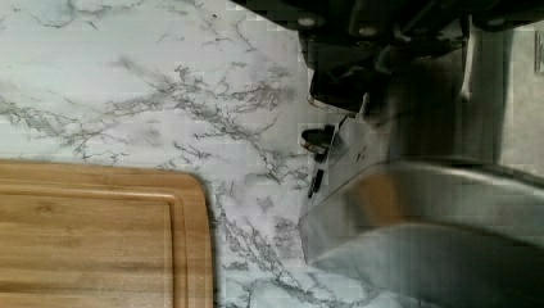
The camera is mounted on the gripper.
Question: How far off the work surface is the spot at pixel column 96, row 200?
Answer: 18 millimetres

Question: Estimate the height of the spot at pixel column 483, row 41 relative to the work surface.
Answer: 187 millimetres

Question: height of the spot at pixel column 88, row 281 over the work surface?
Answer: 18 millimetres

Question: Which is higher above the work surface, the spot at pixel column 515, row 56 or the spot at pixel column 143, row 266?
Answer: the spot at pixel column 515, row 56

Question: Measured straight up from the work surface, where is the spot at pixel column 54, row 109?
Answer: 0 millimetres

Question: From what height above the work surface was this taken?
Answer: 300 millimetres

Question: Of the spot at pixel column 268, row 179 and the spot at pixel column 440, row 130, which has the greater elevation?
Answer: the spot at pixel column 440, row 130

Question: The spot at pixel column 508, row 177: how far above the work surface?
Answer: 186 millimetres

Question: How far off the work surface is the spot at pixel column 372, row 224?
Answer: 141 millimetres

